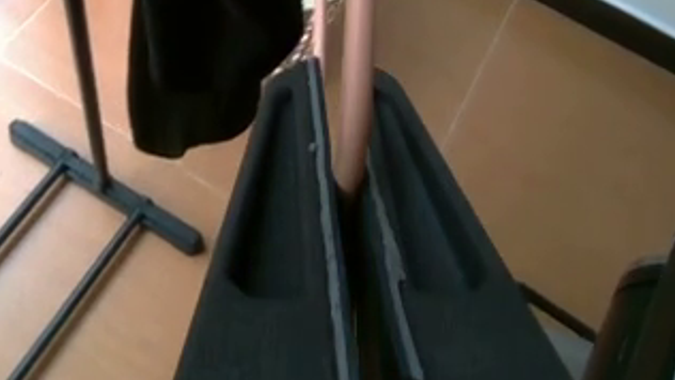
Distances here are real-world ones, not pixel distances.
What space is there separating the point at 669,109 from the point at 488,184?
47.8cm

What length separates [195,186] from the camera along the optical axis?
3.993 feet

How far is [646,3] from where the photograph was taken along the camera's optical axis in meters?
1.445

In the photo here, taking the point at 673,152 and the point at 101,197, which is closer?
the point at 101,197

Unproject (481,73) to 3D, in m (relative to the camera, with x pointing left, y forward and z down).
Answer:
(-0.297, 1.453, -0.246)

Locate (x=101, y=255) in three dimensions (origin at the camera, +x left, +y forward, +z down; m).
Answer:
(0.387, 1.124, 0.105)

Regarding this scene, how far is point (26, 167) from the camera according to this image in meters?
1.162

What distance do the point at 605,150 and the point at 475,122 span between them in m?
0.273

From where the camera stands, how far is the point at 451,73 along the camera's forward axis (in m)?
1.437

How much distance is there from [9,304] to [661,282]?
3.163 ft

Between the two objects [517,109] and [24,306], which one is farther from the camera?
[517,109]

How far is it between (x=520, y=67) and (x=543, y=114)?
4.53 inches

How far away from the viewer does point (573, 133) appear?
144.0 cm

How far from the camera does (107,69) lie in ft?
4.227

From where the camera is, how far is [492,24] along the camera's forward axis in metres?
1.512

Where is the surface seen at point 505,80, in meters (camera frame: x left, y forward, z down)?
(-0.346, 1.458, -0.232)

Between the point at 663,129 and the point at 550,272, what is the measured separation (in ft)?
1.459

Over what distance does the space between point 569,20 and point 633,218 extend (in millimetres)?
467

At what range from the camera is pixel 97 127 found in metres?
0.954

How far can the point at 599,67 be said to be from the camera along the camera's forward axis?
4.996 feet
